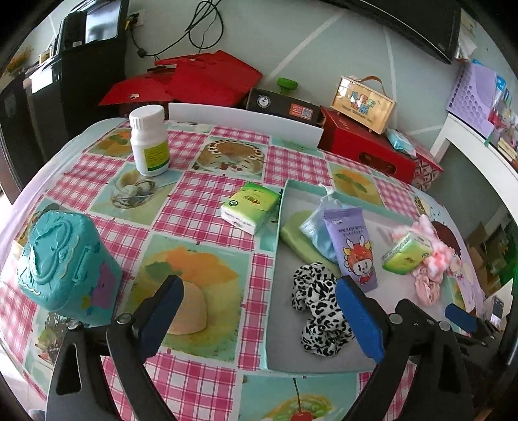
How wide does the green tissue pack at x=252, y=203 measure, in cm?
Approximately 5.0 cm

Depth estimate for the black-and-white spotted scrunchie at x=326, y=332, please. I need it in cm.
Approximately 13.9 cm

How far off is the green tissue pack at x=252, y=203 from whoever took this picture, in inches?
Approximately 9.1 in

